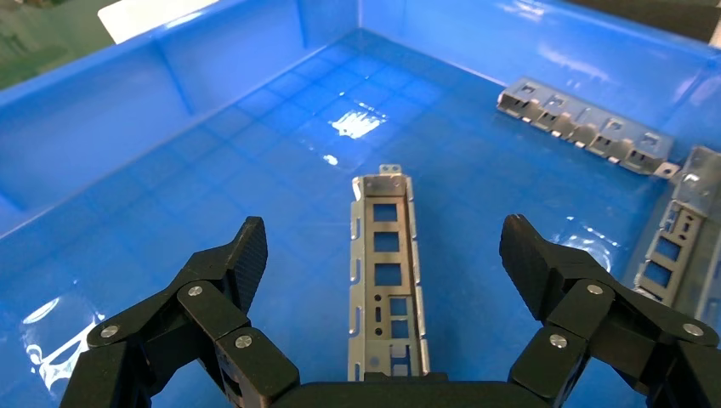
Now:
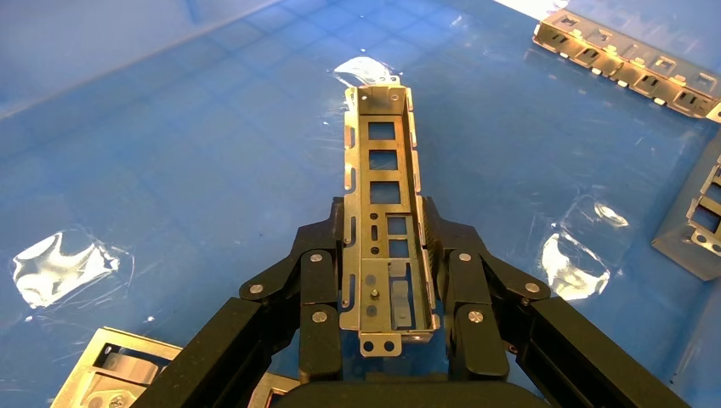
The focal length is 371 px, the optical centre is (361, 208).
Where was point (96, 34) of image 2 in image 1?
[104, 139]
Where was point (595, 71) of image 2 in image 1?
[555, 134]
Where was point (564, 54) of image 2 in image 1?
[526, 119]
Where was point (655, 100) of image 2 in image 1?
[609, 159]
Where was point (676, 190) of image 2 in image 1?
[632, 247]
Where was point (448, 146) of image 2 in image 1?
[427, 220]
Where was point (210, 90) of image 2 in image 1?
[209, 180]
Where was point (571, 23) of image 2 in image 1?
[530, 90]
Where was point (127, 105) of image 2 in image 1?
[135, 201]
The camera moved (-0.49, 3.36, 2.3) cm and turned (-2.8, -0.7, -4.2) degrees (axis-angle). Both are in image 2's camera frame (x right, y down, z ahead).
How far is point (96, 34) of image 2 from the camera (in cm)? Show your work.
Same point in image 1: (104, 139)
Lens distortion: small
Corrected for the turn = (104, 139) rotated by (2.8, 0.7, 4.2) degrees = (114, 102)
Parallax in y = 102 - 34 = 68 px
Pixels from centre = 102 - 208 = -106 px
Depth = (focal length * move down - pixels from centre * move ahead) / parallax = (371 * 3.36 - (-106) * 2.3) / 68 = (1246.56 - (-243.8)) / 68 = 1490.36 / 68 = 21.9 cm
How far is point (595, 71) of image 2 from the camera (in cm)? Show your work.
Same point in image 1: (555, 134)
Lens distortion: small
Corrected for the turn = (555, 134) rotated by (2.8, 0.7, 4.2) degrees = (568, 129)
Parallax in y = 129 - 71 = 58 px
Pixels from centre = 129 - 208 = -79 px
Depth = (focal length * move down - pixels from centre * move ahead) / parallax = (371 * 3.36 - (-79) * 2.3) / 58 = (1246.56 - (-181.7)) / 58 = 1428.26 / 58 = 24.6 cm
